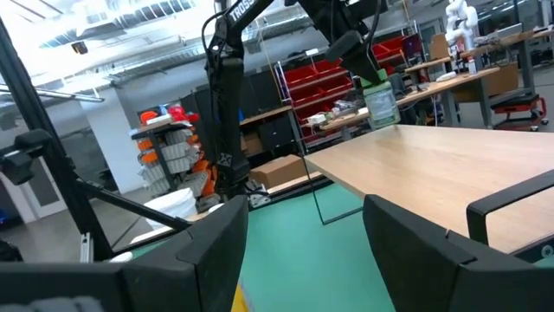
- How far forward along the tool axis does the bottle sit relative to the gripper's fingertips, in inches?
- That'd be 15 inches.
- Please say if the bottle is on the left or right of the tool.
- Looks like right.
